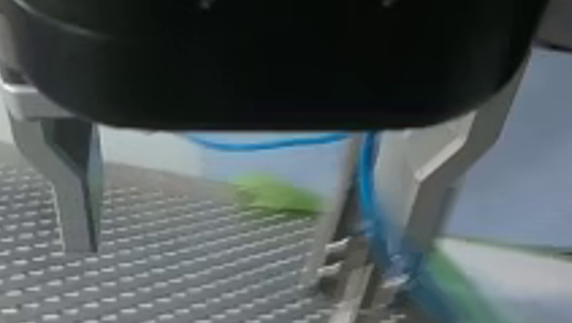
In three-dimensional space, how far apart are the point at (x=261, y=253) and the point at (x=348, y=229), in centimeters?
About 33.6 centimeters
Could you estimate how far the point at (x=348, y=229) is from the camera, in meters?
About 0.225 meters
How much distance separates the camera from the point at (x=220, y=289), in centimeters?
About 48.1 centimeters
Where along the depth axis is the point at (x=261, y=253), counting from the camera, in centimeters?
About 55.6 centimeters
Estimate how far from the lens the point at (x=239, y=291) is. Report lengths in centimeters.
About 48.2 centimeters
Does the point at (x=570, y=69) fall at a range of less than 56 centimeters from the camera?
No
